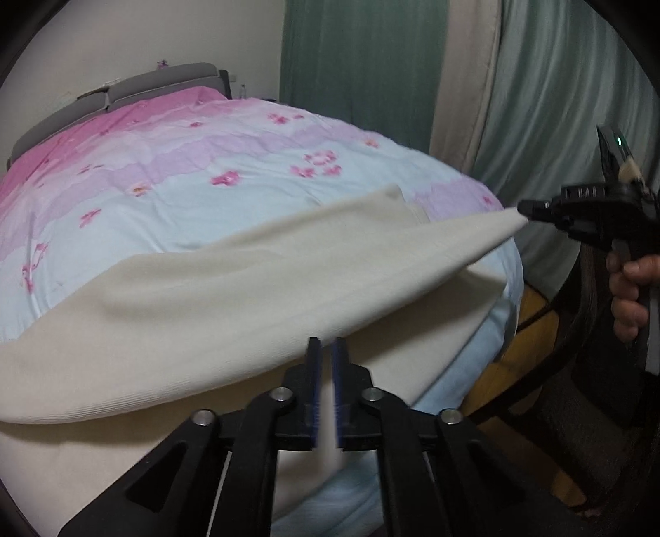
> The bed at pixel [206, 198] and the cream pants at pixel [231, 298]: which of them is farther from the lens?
The bed.
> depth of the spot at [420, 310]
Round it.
0.22 m.
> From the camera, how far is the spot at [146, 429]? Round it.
0.13 m.
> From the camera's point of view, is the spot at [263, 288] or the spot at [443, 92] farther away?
The spot at [443, 92].
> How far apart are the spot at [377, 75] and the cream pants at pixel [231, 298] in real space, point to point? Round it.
1.69 m.
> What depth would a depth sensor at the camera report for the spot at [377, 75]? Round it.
1.19 m.
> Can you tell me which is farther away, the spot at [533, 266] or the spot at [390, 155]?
The spot at [533, 266].
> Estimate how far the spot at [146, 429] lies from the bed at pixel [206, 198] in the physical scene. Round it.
0.32 m.
